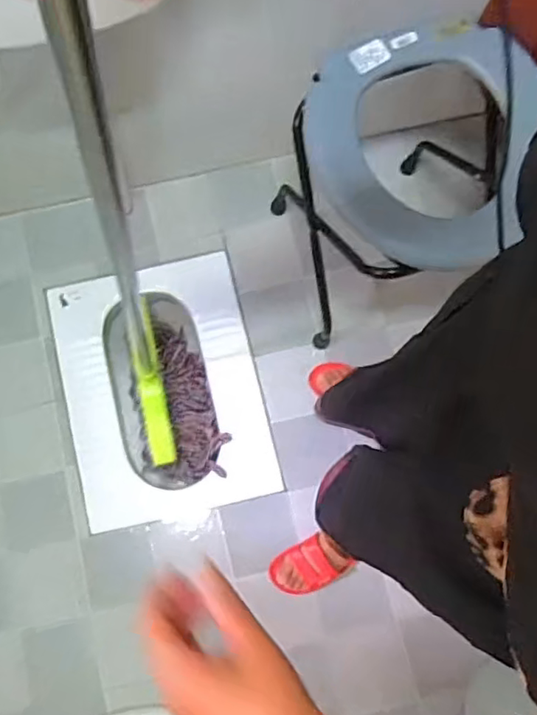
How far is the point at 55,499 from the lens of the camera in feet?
3.967

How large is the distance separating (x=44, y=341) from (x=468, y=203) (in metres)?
1.091

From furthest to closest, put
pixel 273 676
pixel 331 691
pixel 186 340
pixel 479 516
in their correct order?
1. pixel 186 340
2. pixel 331 691
3. pixel 479 516
4. pixel 273 676

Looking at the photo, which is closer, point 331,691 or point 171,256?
point 331,691

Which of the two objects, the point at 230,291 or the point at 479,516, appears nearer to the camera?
the point at 479,516

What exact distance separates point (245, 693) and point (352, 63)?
0.968 m

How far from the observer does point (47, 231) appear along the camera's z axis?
136.1 cm

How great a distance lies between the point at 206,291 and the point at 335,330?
315mm

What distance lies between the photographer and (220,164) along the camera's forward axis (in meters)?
1.386

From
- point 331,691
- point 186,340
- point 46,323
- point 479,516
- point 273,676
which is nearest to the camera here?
point 273,676

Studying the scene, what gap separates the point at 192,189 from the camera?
1.395 metres

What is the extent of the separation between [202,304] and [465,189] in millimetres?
705

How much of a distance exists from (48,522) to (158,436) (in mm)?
303

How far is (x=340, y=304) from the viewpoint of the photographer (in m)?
1.362

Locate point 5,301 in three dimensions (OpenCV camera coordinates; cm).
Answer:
(-61.3, -13.0, 131.6)

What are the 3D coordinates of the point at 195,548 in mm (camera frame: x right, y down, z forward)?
(-157, 409, 1223)

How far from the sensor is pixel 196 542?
4.030 feet

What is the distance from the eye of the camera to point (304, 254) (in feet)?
4.619

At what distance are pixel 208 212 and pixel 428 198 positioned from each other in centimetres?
55.5

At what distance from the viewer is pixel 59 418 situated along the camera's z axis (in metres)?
1.274

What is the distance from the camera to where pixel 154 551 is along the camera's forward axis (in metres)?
1.212

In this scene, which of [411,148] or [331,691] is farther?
[411,148]

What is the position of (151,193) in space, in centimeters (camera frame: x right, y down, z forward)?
(-27.9, -38.3, 138.4)
